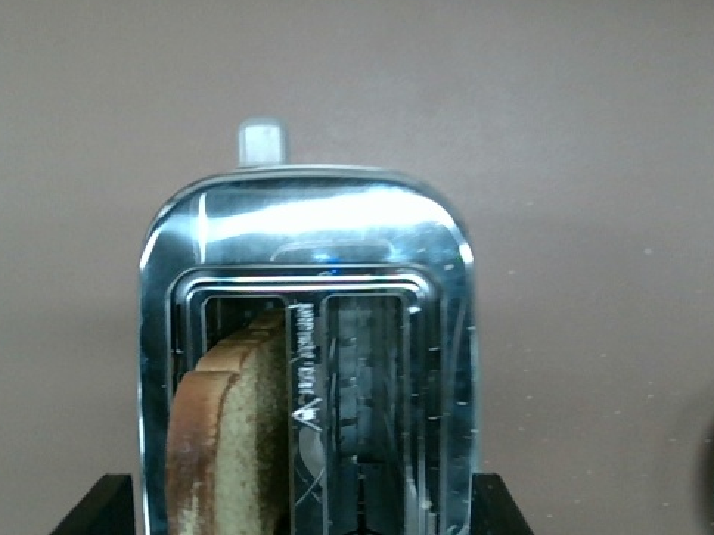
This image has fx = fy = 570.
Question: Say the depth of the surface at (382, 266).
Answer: 0.25 m

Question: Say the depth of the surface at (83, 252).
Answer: 0.42 m

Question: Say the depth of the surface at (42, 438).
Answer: 0.43 m

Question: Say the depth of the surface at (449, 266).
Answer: 0.25 m

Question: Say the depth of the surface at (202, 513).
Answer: 0.21 m

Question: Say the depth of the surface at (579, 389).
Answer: 0.44 m

